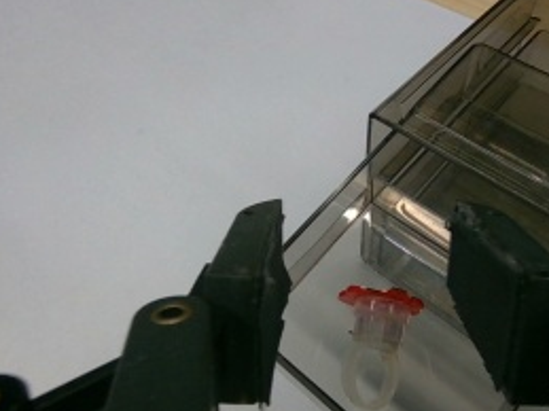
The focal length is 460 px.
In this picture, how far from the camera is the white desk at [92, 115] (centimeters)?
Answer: 31.5 cm.
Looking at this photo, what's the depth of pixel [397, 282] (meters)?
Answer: 0.216 m.
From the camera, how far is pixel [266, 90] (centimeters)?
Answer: 30.8 cm.
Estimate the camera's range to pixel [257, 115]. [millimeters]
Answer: 296 mm.
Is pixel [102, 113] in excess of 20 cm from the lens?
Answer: Yes.
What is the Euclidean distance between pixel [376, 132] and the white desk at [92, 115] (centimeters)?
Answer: 23.0 cm.
